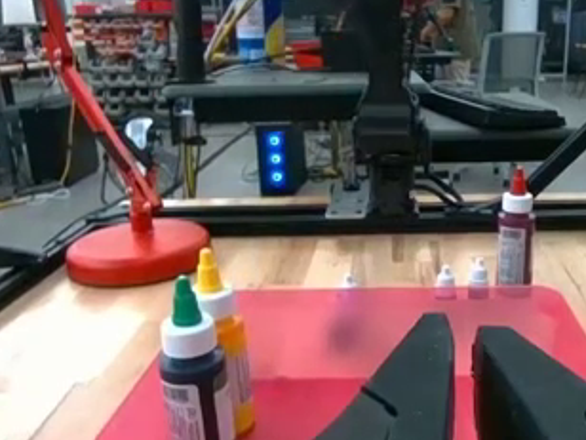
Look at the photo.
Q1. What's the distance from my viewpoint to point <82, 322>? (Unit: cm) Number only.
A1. 63.0

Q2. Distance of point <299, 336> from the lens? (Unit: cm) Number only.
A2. 46.0

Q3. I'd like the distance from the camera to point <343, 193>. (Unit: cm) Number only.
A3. 92.3

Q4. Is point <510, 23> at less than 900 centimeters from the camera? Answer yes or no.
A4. yes

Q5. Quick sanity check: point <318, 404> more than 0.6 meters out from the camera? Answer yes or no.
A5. no

